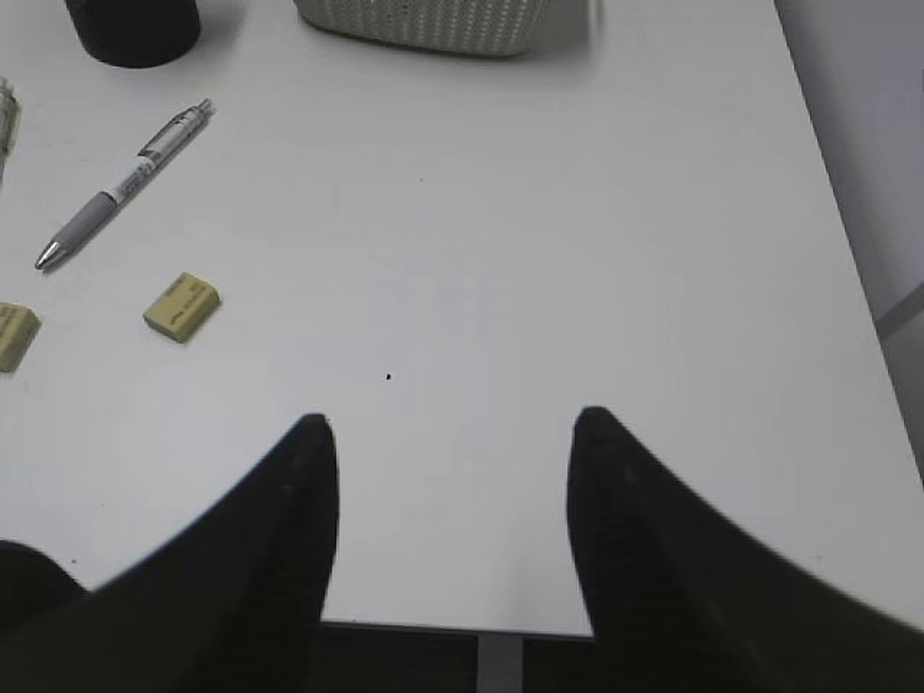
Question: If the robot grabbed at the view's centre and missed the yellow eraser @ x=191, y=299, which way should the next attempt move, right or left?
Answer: Left

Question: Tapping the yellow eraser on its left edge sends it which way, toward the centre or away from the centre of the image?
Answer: Toward the centre

